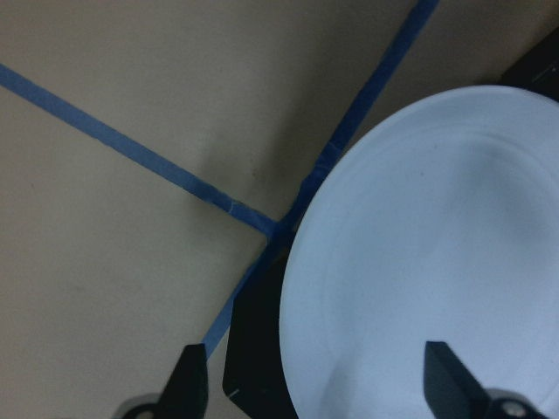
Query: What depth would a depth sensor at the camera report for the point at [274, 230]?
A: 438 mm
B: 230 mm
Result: B
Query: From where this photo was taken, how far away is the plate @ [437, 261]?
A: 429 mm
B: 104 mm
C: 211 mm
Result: C
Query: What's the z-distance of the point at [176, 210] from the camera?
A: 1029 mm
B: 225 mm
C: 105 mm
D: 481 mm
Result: B
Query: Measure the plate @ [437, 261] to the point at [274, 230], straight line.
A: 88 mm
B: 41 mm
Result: A
